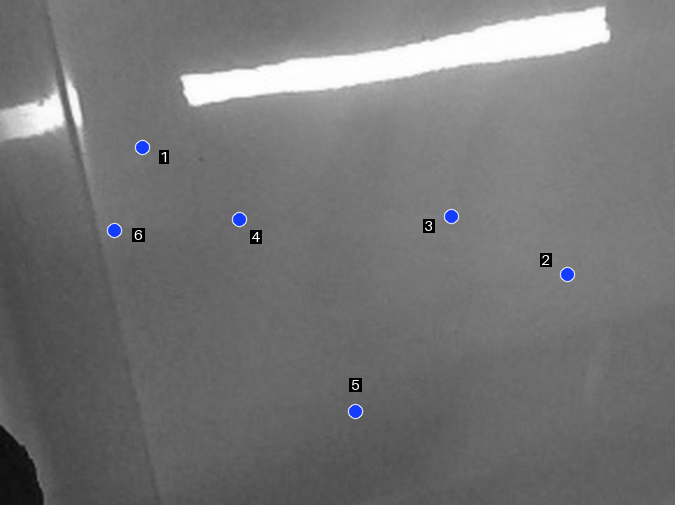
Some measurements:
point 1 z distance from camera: 20.1 cm
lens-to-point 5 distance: 21.7 cm
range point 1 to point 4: 2.6 cm
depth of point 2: 22.7 cm
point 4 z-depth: 20.7 cm
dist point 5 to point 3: 5.0 cm
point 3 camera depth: 21.9 cm
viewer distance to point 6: 20.0 cm
